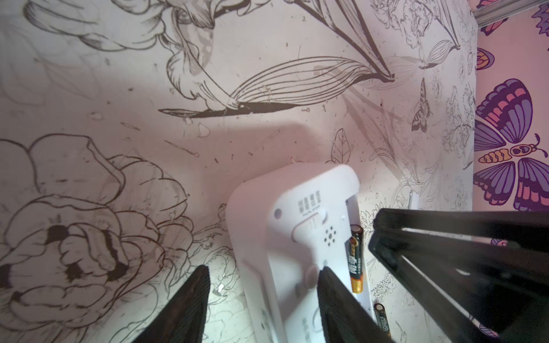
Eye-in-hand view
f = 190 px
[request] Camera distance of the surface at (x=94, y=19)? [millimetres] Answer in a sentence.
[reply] The distance from the camera to the surface at (x=94, y=19) comes out to 86 millimeters.
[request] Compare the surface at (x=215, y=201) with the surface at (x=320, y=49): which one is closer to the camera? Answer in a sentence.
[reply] Of the surface at (x=320, y=49) and the surface at (x=215, y=201), the one nearer the lens is the surface at (x=215, y=201).
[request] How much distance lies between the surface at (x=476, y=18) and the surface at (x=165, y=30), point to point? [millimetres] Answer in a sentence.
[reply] From the surface at (x=476, y=18) to the surface at (x=165, y=30) it is 814 millimeters.
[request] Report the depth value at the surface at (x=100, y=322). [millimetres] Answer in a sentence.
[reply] The distance from the camera to the surface at (x=100, y=322) comes out to 88 millimeters.
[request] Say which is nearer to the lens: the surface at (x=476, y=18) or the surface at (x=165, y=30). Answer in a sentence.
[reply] Of the surface at (x=165, y=30) and the surface at (x=476, y=18), the one nearer the lens is the surface at (x=165, y=30).
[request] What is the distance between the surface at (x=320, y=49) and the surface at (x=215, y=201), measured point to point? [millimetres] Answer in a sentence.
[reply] The distance separating the surface at (x=320, y=49) and the surface at (x=215, y=201) is roughly 149 millimeters.
